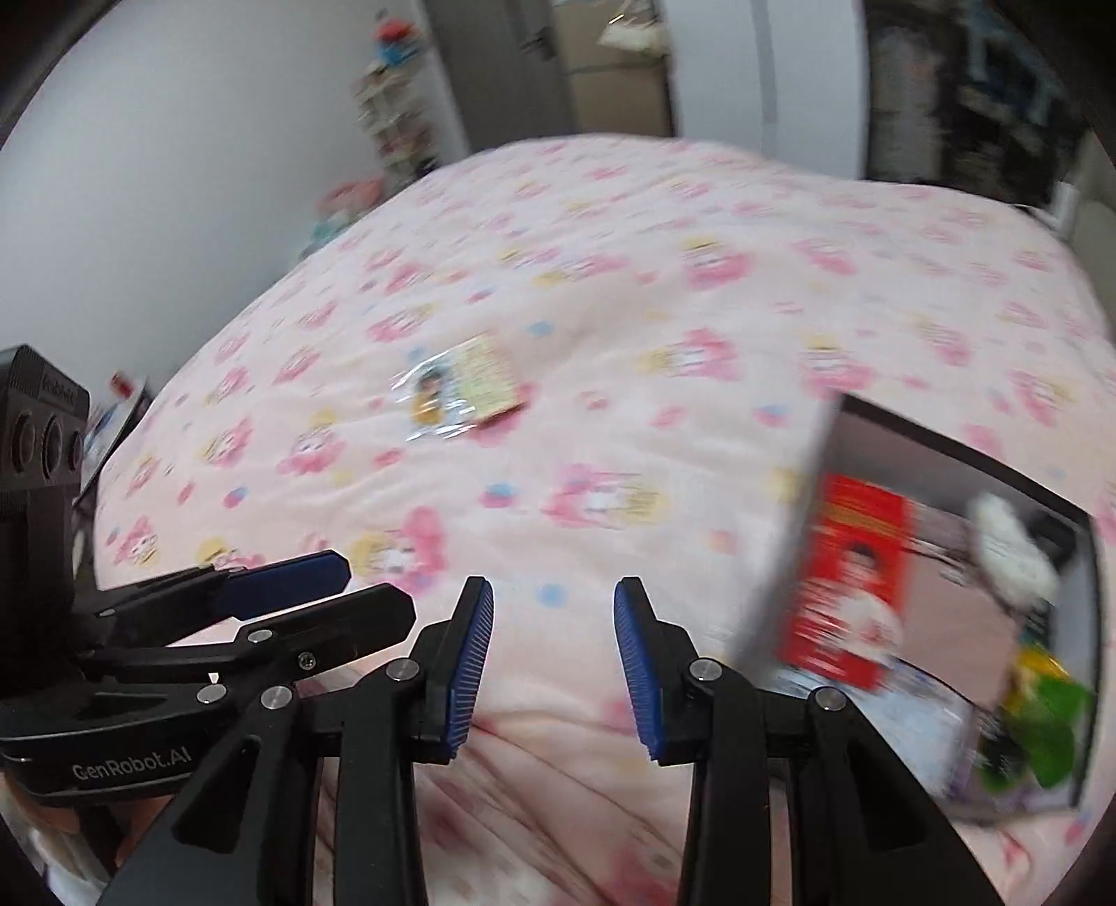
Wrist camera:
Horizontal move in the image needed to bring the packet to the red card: right.
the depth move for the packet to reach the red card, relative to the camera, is closer
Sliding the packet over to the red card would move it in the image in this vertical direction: down.
